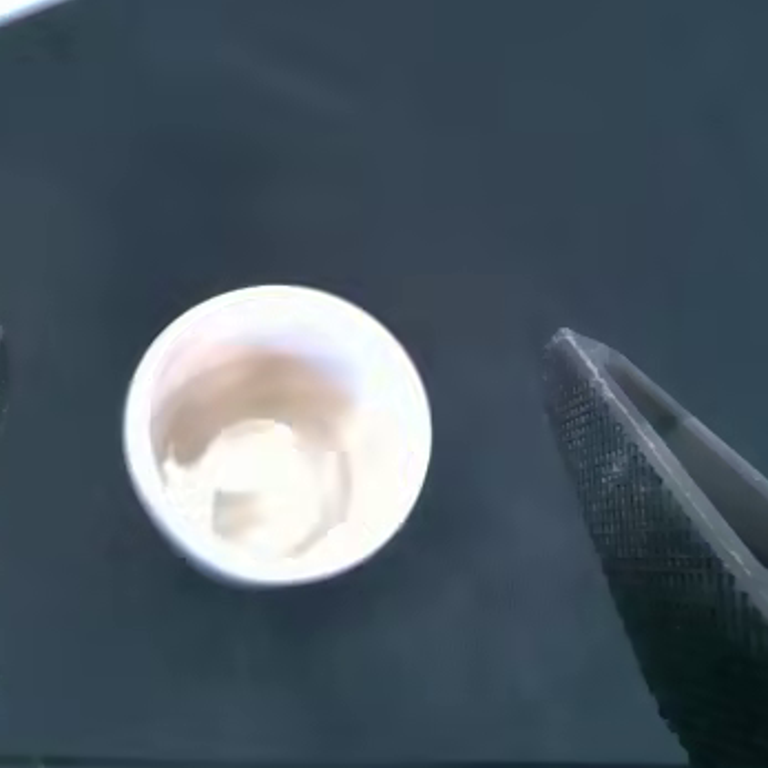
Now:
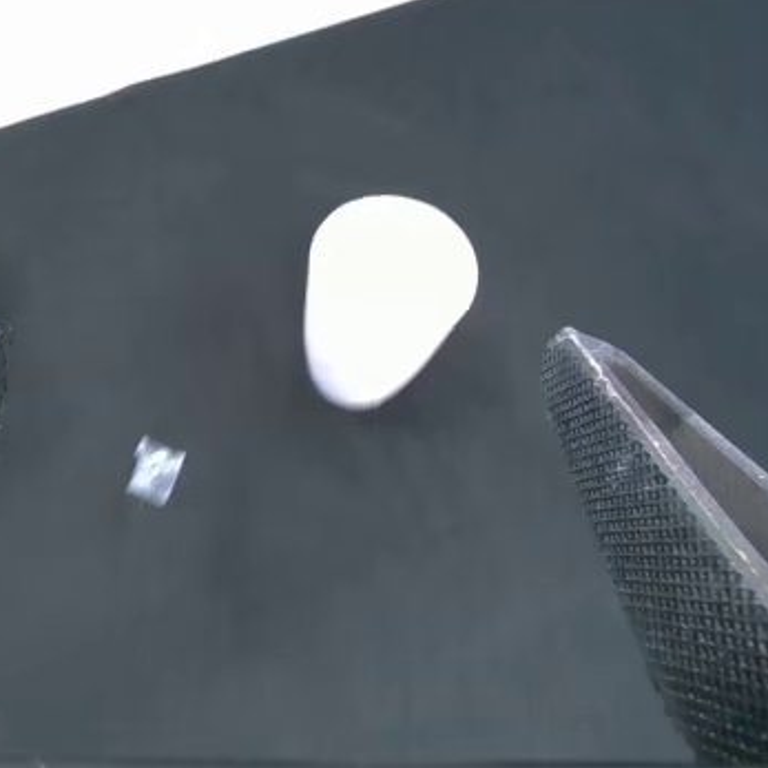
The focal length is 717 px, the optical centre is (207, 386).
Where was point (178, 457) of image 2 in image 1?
out of view
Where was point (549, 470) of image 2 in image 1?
[556, 656]
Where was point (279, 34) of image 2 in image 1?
out of view
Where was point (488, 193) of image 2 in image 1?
[444, 190]
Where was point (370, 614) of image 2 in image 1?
out of view
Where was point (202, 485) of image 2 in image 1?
[17, 740]
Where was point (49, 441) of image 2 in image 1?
out of view
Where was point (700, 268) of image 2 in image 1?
[755, 291]
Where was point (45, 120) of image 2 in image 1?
out of view
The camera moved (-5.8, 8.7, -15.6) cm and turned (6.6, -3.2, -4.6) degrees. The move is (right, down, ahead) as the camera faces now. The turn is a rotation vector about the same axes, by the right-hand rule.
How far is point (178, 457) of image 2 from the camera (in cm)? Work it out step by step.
Same point in image 1: out of view, so can't triangulate
Estimated depth ≈ 39.1 cm
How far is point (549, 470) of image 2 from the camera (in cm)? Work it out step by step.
Same point in image 1: (556, 656)
Lens distortion: small
With the camera's turn undone = (556, 656) rotated by (-6.6, 3.2, 4.6) degrees = (600, 797)
Parallax in y = 797 - 470 = 327 px
Pixels from centre = 797 - 386 = 411 px
Depth = (focal length · move down - pixels from centre · move ahead) / parallax = (717 · 8.7 - 411 · (-15.6)) / 327 = (6237.9 - (-6411.6)) / 327 = 12649.5 / 327 = 38.7 cm
